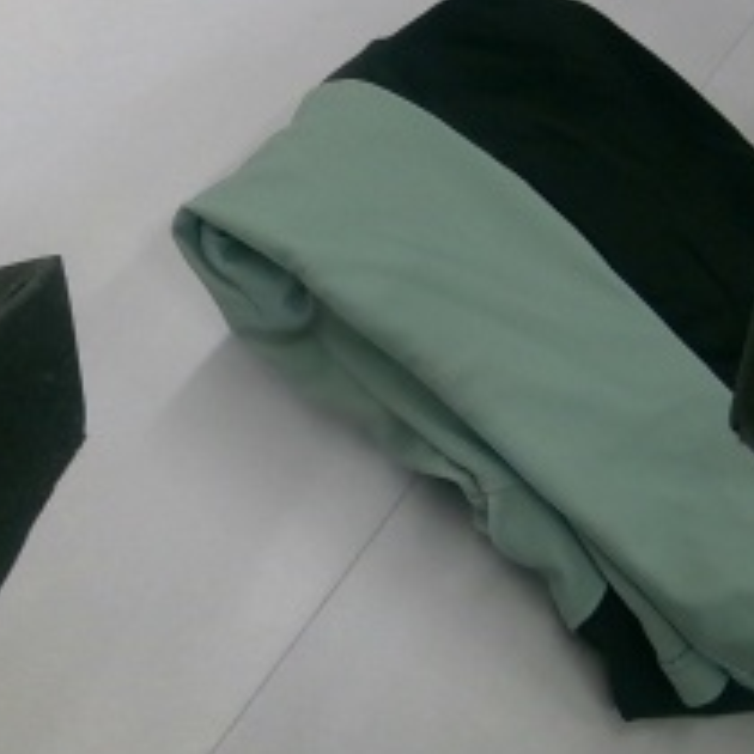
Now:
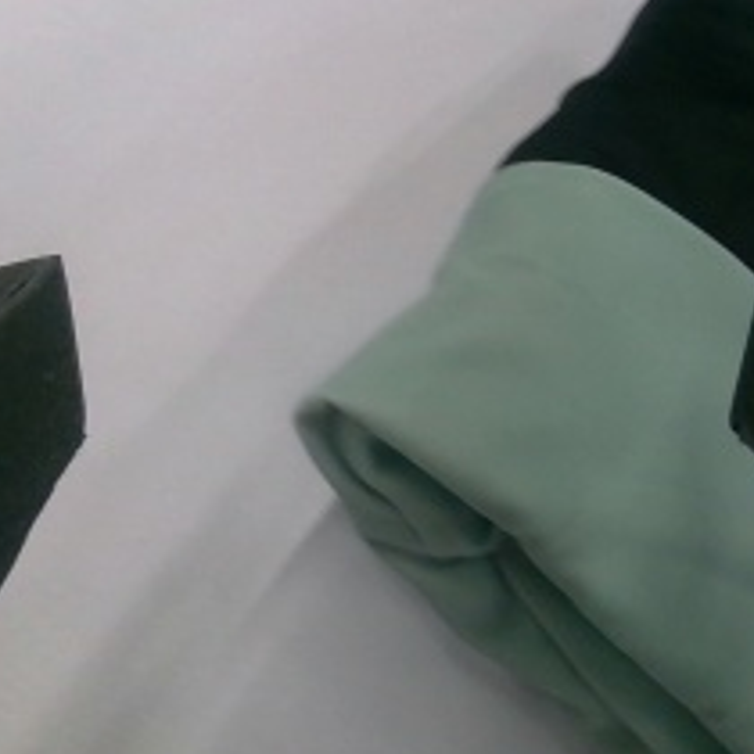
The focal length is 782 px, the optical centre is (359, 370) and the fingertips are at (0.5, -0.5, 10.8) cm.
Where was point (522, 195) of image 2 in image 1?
[331, 99]
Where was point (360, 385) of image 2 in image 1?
[218, 201]
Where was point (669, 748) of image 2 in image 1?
[418, 417]
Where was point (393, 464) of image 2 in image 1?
[238, 255]
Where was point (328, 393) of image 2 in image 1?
[194, 207]
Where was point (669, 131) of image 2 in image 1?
[430, 63]
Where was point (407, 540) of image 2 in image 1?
[254, 317]
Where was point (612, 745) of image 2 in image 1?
[396, 439]
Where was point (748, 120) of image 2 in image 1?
[482, 55]
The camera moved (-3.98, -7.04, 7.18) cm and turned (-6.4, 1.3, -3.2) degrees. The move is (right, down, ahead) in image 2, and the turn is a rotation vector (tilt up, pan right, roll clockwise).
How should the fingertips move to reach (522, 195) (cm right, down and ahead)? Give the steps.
Match in image 1: (331, 99)
Lens distortion: small
With the camera's turn undone = (331, 99) rotated by (6.4, -1.3, 3.2) degrees = (330, -5)
Disparity in y = -5 - 195 = -200 px
Pixels from centre = -5 - 370 = -375 px
Depth = (focal length · move down - pixels from centre · move ahead) / disparity = (782 · (-7.04) - (-375) · 7.18) / (-200) = (-5505.28 - (-2692.5)) / (-200) = -2812.78 / (-200) = 14.1 cm
Right of the camera = (x - centre x) · depth / focal length = (522 - 359) · 14.1 / 782 = 2.9 cm
Down from the camera = (y - centre y) · depth / focal length = (195 - 370) · 14.1 / 782 = -3.2 cm
Offset = (right, down, depth) - fingertips = (2.9, -3.2, 14.1) - (0.5, -0.5, 10.8) = (2.4, -2.7, 3.3) cm
Between the fingers? no
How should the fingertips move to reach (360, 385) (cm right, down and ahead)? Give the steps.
Match in image 1: (218, 201)
Lens distortion: small
With the camera's turn undone = (218, 201) rotated by (6.4, -1.3, 3.2) degrees = (207, 97)
Disparity in y = 97 - 385 = -288 px
Pixels from centre = 97 - 370 = -273 px
Depth = (focal length · move down - pixels from centre · move ahead) / disparity = (782 · (-7.04) - (-273) · 7.18) / (-288) = (-5505.28 - (-1960.14)) / (-288) = -3545.14 / (-288) = 12.3 cm
Right of the camera = (x - centre x) · depth / focal length = (360 - 359) · 12.3 / 782 = 0.0 cm
Down from the camera = (y - centre y) · depth / focal length = (385 - 370) · 12.3 / 782 = 0.2 cm
Offset = (right, down, depth) - fingertips = (0.0, 0.2, 12.3) - (0.5, -0.5, 10.8) = (-0.5, 0.7, 1.5) cm
Between the fingers? maybe
